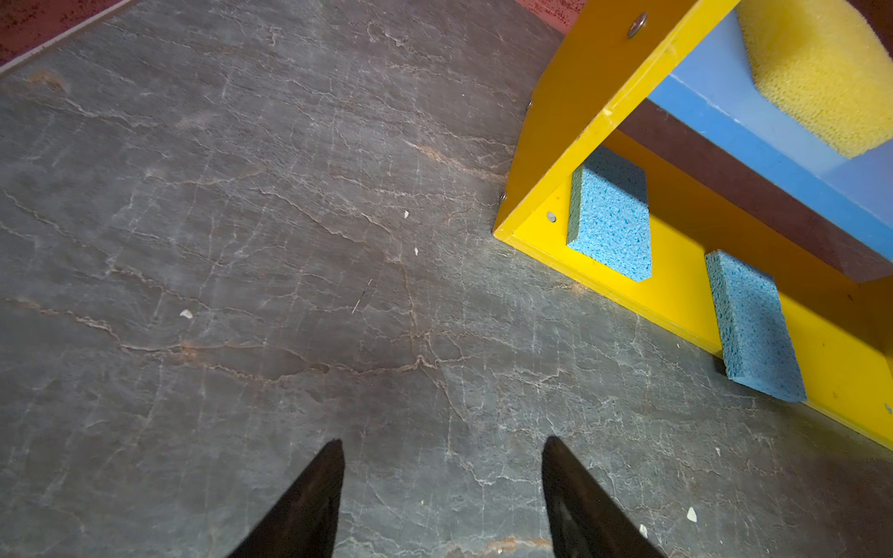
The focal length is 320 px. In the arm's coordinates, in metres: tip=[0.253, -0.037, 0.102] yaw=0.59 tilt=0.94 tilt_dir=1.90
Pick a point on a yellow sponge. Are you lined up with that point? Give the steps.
Yellow sponge: at (814, 74)
Spot straight below the gripper: (384, 447)
Offset right in the picture ≈ 0.166 m
Offset up in the picture ≈ 0.149 m
Picture right, in the arm's axes = (cos(yaw), sin(yaw)) = (cos(0.59), sin(0.59)) = (0.831, 0.556)
Picture up, in the arm's axes = (-sin(yaw), cos(yaw)) = (-0.556, 0.831)
Move = offset right × picture right + offset up × picture up = 0.166 × (0.831, 0.556) + 0.149 × (-0.556, 0.831) = (0.055, 0.216) m
New position = tip + move = (0.253, -0.037) + (0.055, 0.216) = (0.308, 0.179) m
Length of the move = √(0.055² + 0.216²) = 0.223 m
Lined up (within 0.02 m)? 0.223 ≥ 0.02, so no
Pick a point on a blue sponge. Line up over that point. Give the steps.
Blue sponge: at (758, 349)
Spot straight below the gripper: (384, 447)
Offset right in the picture ≈ 0.319 m
Offset up in the picture ≈ 0.065 m
Picture right, in the arm's axes = (cos(yaw), sin(yaw)) = (cos(0.59), sin(0.59)) = (0.831, 0.556)
Picture up, in the arm's axes = (-sin(yaw), cos(yaw)) = (-0.556, 0.831)
Move = offset right × picture right + offset up × picture up = 0.319 × (0.831, 0.556) + 0.065 × (-0.556, 0.831) = (0.229, 0.231) m
New position = tip + move = (0.253, -0.037) + (0.229, 0.231) = (0.482, 0.194) m
Length of the move = √(0.229² + 0.231²) = 0.325 m
Lined up to begin with (within 0.02 m)? 0.325 ≥ 0.02, so no
